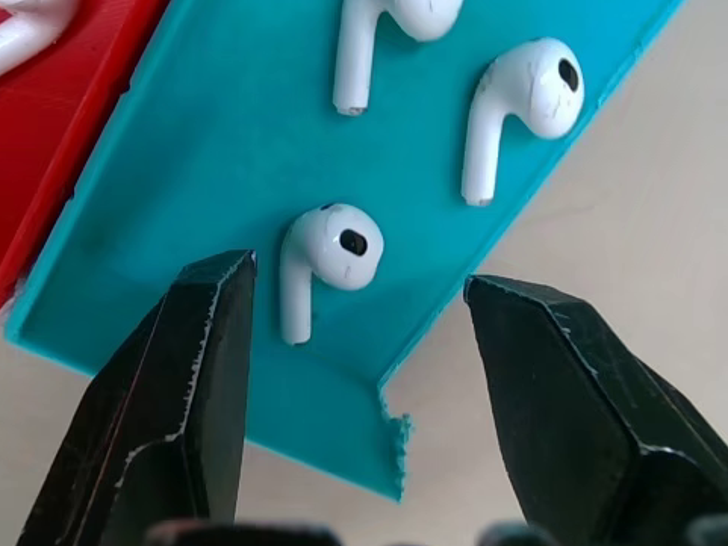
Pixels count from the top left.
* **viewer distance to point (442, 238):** 12.8cm.
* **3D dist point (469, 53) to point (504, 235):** 4.1cm.
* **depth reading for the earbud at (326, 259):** 11.3cm.
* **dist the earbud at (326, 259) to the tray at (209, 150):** 3.0cm.
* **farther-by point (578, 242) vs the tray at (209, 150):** 3.1cm.
